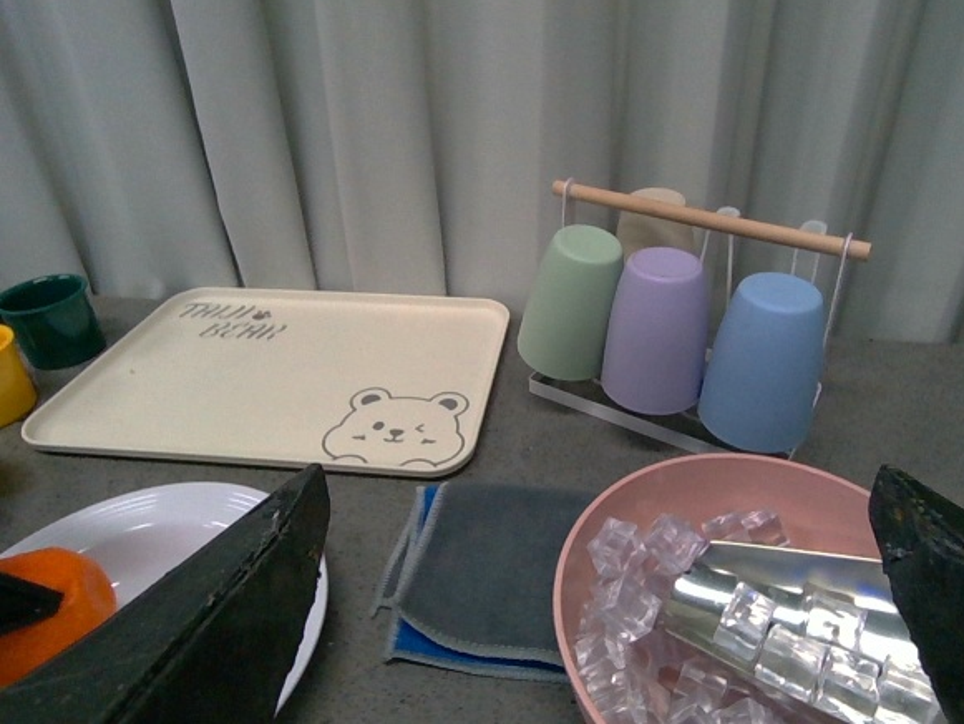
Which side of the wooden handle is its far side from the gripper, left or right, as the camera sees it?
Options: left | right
right
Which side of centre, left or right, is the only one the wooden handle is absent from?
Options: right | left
left
